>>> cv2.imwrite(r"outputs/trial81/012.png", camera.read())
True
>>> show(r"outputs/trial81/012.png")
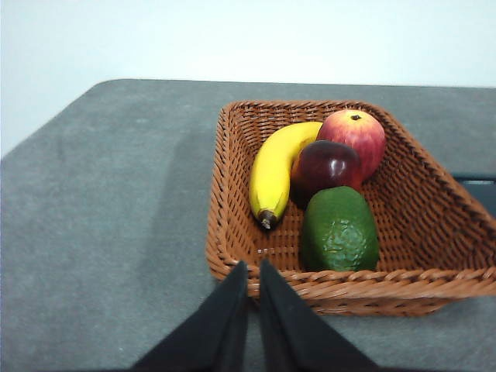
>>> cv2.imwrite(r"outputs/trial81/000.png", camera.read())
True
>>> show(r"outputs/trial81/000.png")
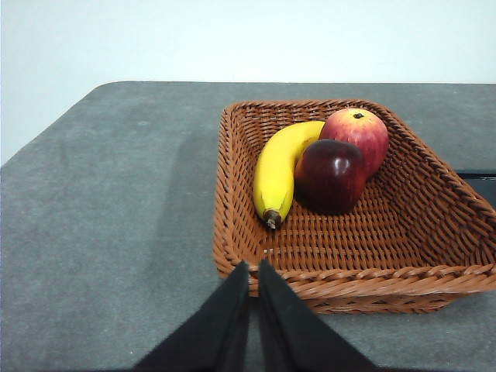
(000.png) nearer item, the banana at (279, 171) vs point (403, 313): Point (403, 313)
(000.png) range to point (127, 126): 0.520 meters
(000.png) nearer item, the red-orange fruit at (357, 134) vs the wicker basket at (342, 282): The wicker basket
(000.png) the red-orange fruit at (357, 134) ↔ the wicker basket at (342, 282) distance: 0.181 meters
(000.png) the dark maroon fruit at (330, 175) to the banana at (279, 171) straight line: 0.045 meters
